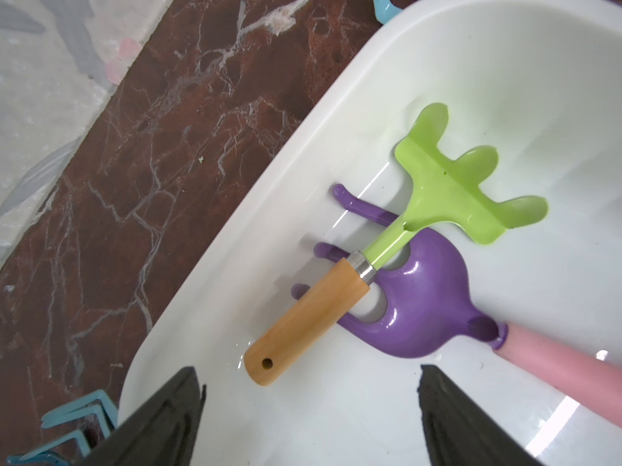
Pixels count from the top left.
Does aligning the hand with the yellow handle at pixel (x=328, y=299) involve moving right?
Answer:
yes
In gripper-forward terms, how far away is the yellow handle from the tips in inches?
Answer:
approximately 1.9 inches
